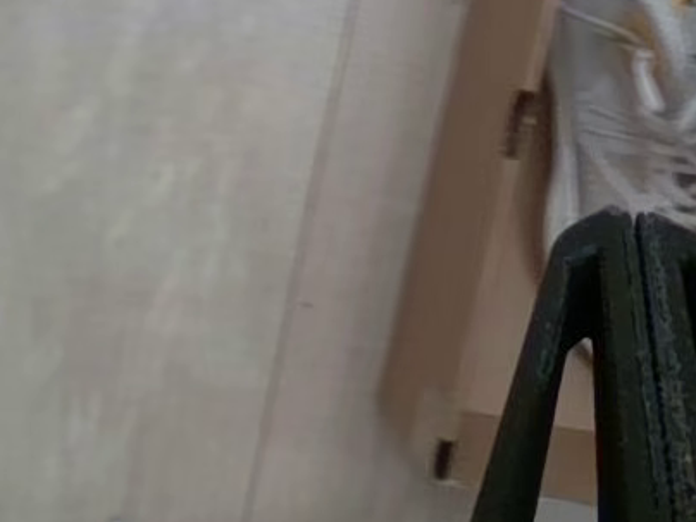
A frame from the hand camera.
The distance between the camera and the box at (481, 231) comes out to 471 mm.
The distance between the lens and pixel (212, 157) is 559 mm.
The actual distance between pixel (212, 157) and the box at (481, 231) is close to 153 mm.
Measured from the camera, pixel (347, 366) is 587 mm away.
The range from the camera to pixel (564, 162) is 552 mm.
